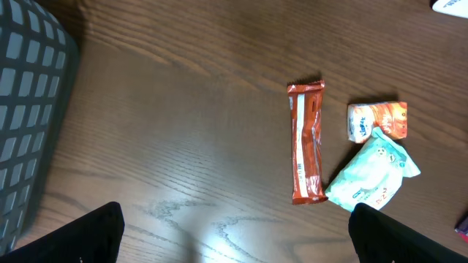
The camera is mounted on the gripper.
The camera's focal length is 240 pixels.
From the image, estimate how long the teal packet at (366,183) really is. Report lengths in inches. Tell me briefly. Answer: It measures roughly 4.5 in.
